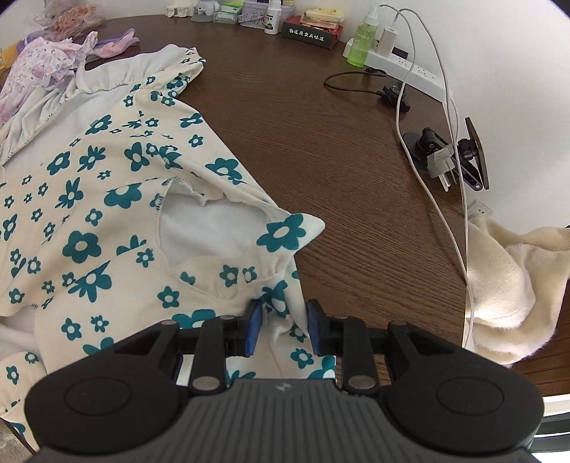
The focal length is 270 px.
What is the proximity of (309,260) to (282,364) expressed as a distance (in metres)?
0.08

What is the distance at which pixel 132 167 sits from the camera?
0.640 ft

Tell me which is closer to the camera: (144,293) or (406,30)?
(144,293)

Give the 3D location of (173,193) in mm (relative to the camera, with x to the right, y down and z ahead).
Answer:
(-87, -37, 191)

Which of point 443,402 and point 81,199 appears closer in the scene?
point 443,402

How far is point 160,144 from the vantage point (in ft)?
0.66

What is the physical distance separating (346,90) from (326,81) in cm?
3.7

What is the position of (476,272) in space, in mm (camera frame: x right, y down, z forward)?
(269, 44, 305)

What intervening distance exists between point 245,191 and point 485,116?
619mm

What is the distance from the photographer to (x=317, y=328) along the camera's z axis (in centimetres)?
10.1

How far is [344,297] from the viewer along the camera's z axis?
7.37 inches

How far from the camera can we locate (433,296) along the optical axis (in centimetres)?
19.9

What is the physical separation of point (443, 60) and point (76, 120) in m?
0.66

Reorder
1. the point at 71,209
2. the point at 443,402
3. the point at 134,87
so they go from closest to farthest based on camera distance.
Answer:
the point at 443,402 → the point at 71,209 → the point at 134,87

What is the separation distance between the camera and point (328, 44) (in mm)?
401

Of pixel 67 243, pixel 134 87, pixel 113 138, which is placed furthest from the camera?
pixel 134 87

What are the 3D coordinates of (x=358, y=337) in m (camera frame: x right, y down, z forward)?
(0.023, 0.031, 0.080)

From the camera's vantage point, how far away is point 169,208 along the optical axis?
18.6 centimetres

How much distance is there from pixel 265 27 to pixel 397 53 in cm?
27.9

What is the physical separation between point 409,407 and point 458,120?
57.7cm

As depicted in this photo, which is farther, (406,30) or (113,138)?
(406,30)

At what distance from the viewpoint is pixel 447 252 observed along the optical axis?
0.732 feet

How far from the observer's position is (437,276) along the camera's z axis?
208mm
